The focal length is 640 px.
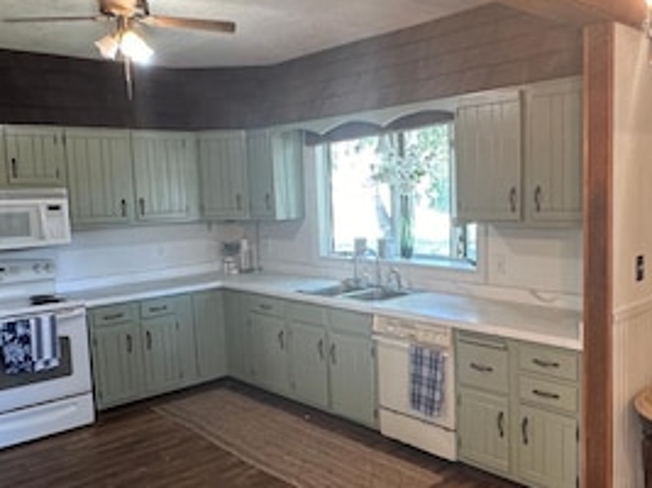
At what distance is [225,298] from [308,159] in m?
1.33

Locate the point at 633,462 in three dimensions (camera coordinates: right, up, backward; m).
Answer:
(1.49, -1.05, -2.92)

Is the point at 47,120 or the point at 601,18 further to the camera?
the point at 47,120

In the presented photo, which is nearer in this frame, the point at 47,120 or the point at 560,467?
the point at 560,467

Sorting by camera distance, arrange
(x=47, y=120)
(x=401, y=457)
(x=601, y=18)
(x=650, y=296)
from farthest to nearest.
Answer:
(x=47, y=120)
(x=401, y=457)
(x=650, y=296)
(x=601, y=18)

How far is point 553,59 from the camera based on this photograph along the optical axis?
3091 millimetres

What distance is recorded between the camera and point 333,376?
429 centimetres

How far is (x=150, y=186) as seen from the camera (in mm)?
5232

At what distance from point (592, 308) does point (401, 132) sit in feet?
7.00

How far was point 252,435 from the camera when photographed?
4.22 metres

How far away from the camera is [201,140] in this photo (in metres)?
5.51

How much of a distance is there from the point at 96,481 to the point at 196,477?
0.56m

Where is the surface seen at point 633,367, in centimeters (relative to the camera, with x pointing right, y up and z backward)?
(147, -59, -290)

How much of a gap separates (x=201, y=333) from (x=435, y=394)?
227cm

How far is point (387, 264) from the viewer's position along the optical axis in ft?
15.4

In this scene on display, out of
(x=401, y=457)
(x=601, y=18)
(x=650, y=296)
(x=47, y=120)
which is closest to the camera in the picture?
(x=601, y=18)

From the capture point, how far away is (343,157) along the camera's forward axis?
17.0 ft

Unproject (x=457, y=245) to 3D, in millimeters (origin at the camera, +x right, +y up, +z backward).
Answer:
(913, -13, -4239)

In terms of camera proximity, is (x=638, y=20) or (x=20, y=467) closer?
(x=638, y=20)

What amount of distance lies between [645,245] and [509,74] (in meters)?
1.13

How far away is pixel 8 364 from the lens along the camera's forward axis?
4.20 m

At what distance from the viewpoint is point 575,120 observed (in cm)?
302

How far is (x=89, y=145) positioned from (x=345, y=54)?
6.63 ft
